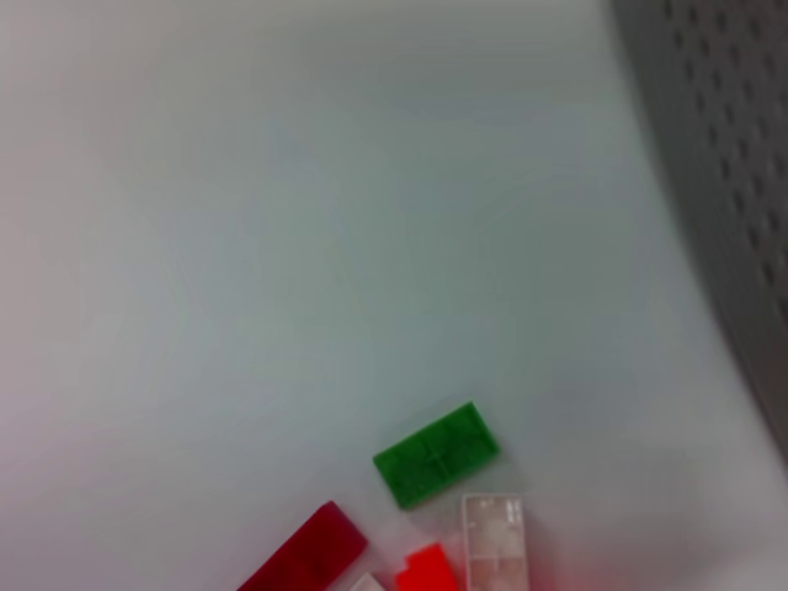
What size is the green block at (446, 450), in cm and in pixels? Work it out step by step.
True span ≈ 3.2 cm
Edges: (388, 484), (486, 428)
Span in the image = √((486 - 388)² + (484 - 428)²) = 113 px
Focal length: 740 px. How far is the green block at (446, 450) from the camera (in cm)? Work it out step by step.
Distance from the camera = focal length · true span / span in the image = 740 · 3.2 / 113 = 21.0 cm
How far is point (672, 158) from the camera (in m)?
0.232
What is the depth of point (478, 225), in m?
0.234
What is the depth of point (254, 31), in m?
0.252
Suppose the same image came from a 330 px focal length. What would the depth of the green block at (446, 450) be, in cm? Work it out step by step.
Distance from the camera = focal length · true span / span in the image = 330 · 3.2 / 113 = 9.3 cm
